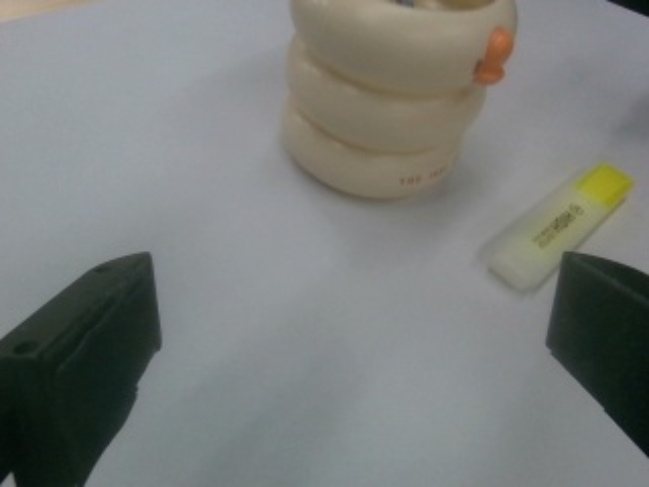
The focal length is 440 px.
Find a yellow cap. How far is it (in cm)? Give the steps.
Location: (605, 183)
Endpoints: (586, 172), (623, 197)
Size in the image = √((623 - 586)² + (197 - 172)²) = 45 px
Real size ≈ 2.4 cm
Depth = focal length · real size / size in the image = 440 · 2.4 / 45 = 23.5 cm
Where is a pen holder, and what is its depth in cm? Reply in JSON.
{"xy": [392, 63], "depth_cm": 17.3}
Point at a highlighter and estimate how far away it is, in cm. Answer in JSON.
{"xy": [554, 228], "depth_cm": 22.3}
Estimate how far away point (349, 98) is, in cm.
19.3
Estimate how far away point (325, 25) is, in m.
0.17
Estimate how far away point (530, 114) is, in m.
0.31
